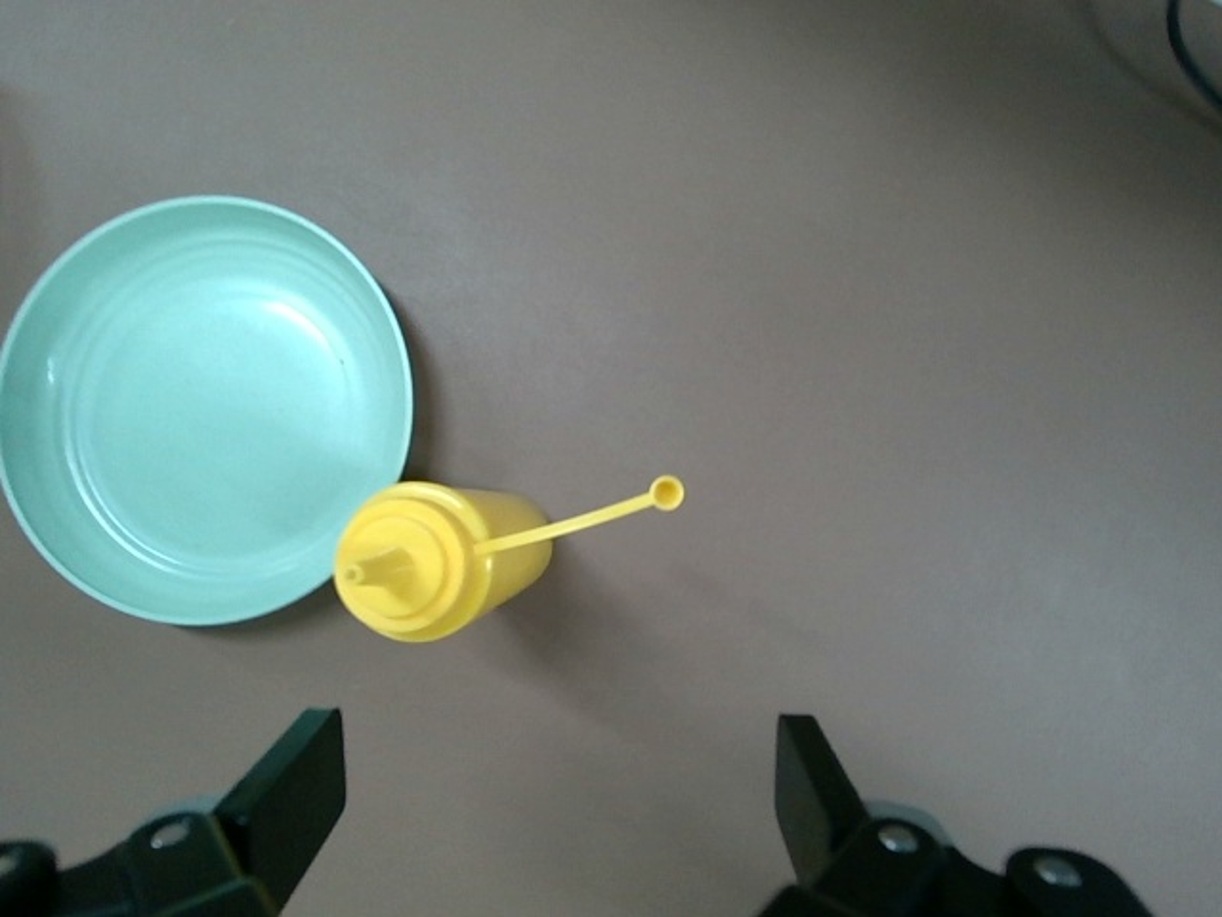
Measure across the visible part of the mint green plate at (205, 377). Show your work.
Actual size ~ 19.8 cm
Edges: (206, 197), (206, 623)
Size in pixels = 623 - 197 = 426 px
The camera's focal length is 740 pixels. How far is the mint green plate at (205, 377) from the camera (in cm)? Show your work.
Depth = focal length * actual size / size in pixels = 740 * 19.8 / 426 = 34.4 cm
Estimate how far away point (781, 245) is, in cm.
36.1
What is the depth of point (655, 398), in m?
0.358
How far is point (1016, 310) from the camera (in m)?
0.355
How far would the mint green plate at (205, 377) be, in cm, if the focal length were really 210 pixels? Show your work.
Depth = focal length * actual size / size in pixels = 210 * 19.8 / 426 = 9.8 cm
